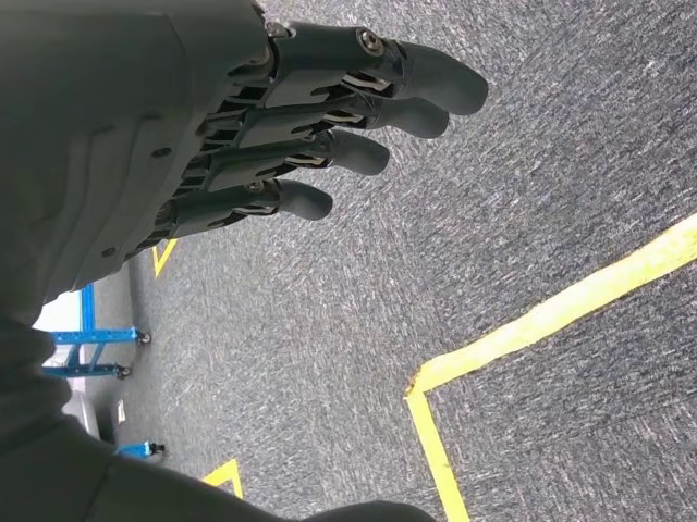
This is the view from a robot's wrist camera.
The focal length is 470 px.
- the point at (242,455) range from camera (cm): 87.3
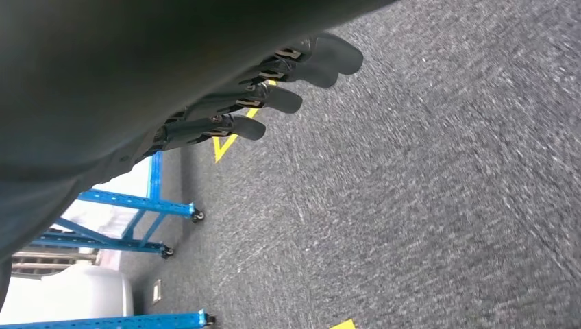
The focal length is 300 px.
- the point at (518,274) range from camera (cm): 36.3
